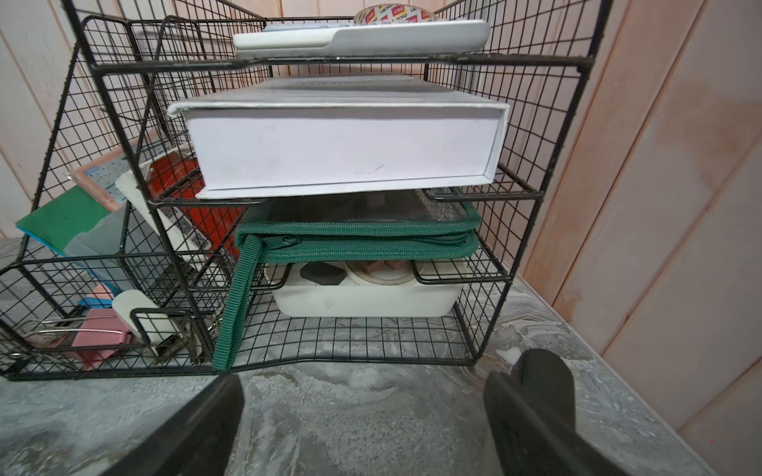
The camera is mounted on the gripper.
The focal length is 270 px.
Q: If we only count the gripper's forward direction, how far is the white box at (318, 134) from the fingertips, in centimeters?
A: 8.4
Q: If we only count the gripper's forward direction, how far is the green zip pouch from the fingertips, in centimeters?
A: 10.5
Q: What's the lateral misalignment of the white box at (318, 134) relative to the jaws, in centimeters? Count right as positive.
A: -2.7
Q: how far should the hand go to the side and up or down to be in front of the green zip pouch
In centimeters, please. Positive means right and down.
A: +0.1, -1.1
Q: How far above or below the gripper's pointing line is the white box at (318, 134) in the wrist camera image, in centimeters? Count down as positive.
A: -6.9
